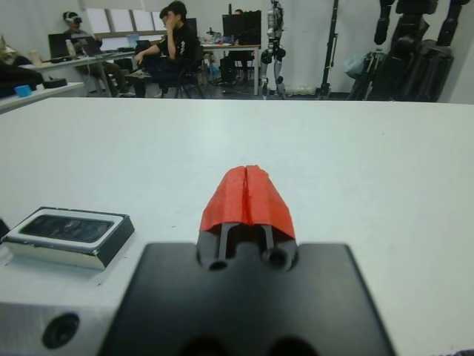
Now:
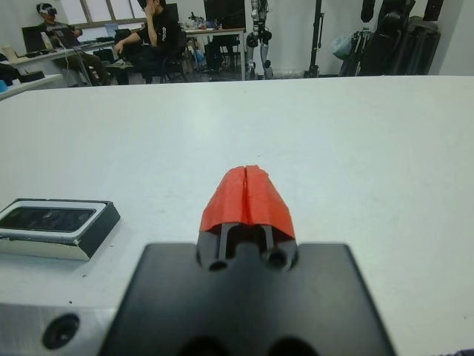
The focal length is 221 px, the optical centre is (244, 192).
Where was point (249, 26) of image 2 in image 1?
[264, 43]
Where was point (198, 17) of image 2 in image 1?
[216, 32]
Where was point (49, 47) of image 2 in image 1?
[73, 54]
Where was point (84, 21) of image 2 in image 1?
[107, 30]
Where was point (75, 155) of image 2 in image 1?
[95, 165]
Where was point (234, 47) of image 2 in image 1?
[248, 62]
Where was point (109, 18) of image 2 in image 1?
[131, 29]
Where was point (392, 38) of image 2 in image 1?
[404, 61]
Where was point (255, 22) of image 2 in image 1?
[270, 40]
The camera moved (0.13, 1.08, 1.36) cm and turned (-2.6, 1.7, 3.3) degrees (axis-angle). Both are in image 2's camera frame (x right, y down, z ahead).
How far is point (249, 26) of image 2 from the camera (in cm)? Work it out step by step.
In image 1: (264, 43)
Lens distortion: small
Corrected for the turn = (264, 43) rotated by (2.6, -1.7, -3.3) degrees = (249, 27)
Parallax in y = 27 - 26 = 1 px, too small to triangulate
Depth ≈ 239.4 cm
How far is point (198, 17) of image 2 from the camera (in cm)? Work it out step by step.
In image 1: (216, 32)
Lens distortion: small
Corrected for the turn = (216, 32) rotated by (2.6, -1.7, -3.3) degrees = (198, 18)
Parallax in y = 18 - 17 = 1 px, too small to triangulate
Depth ≈ 278.8 cm
